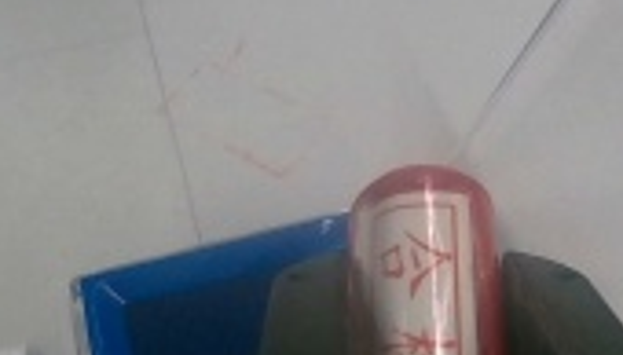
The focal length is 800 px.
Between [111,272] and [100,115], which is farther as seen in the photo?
[100,115]

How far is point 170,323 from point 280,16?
0.11m

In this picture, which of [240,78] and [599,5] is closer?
[599,5]

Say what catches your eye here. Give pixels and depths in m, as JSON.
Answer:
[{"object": "red cylindrical stamp", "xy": [415, 338], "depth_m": 0.093}]

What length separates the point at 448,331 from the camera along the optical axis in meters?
0.09

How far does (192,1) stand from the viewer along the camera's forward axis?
0.818 feet

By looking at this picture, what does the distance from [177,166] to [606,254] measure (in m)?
0.11

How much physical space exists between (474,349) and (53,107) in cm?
16.5

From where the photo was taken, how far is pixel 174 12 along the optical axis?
0.25 m

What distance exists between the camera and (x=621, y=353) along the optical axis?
77 mm

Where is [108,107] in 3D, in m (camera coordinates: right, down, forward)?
(-0.055, -0.018, 0.224)

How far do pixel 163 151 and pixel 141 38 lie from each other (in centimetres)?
4.4

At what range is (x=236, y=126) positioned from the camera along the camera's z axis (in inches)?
8.61

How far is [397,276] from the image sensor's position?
0.10 metres

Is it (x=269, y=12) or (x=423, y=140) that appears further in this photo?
(x=269, y=12)

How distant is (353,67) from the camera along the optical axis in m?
0.23

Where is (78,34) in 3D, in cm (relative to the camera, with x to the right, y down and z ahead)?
(-6.8, -4.1, 24.3)

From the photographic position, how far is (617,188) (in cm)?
18.9
